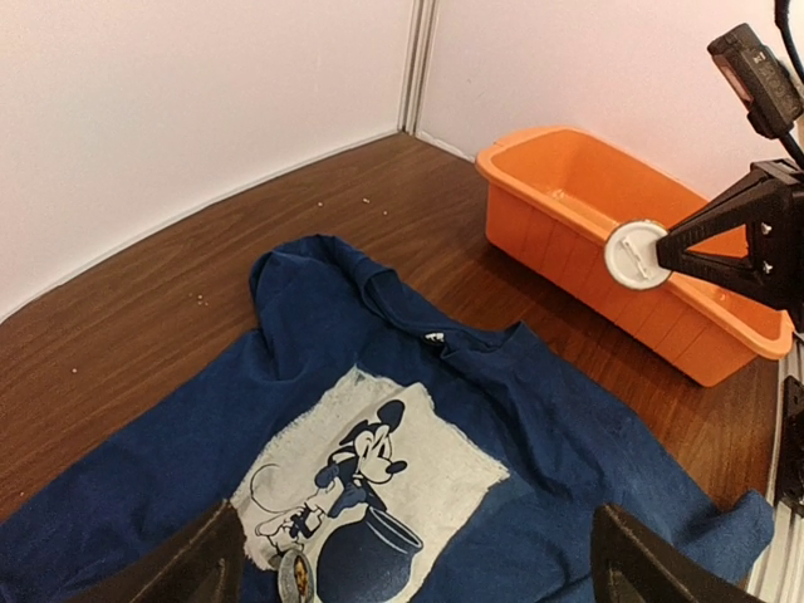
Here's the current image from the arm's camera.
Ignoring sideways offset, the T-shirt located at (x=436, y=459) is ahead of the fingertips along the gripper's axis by 16.1 cm.
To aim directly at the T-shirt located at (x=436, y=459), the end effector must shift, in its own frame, down.
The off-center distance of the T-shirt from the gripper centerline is 1.4 cm to the right.
